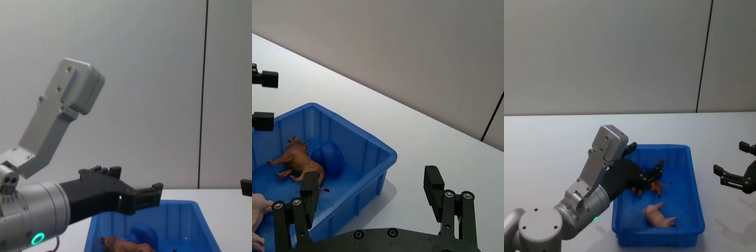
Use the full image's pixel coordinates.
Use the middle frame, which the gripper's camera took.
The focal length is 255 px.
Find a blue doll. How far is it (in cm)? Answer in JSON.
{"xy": [329, 156], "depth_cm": 37.2}
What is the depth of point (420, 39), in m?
0.519
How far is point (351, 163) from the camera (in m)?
0.405
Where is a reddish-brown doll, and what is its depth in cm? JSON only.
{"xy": [301, 162], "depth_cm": 37.1}
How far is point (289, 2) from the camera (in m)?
0.719
